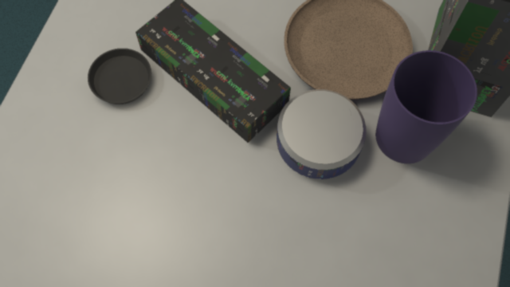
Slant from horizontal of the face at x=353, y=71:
0 deg
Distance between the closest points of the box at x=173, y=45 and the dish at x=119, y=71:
0.2 inches
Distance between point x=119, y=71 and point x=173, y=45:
2.7 inches
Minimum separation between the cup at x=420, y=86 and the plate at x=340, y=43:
0.7 inches
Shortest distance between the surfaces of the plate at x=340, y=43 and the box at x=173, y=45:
1.0 inches
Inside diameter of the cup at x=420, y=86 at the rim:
2.7 inches
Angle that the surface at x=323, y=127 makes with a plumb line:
90 deg
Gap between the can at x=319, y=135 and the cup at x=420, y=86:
0.5 inches
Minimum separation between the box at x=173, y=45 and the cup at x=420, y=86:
3.5 inches
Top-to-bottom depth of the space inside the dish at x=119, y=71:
0.3 inches
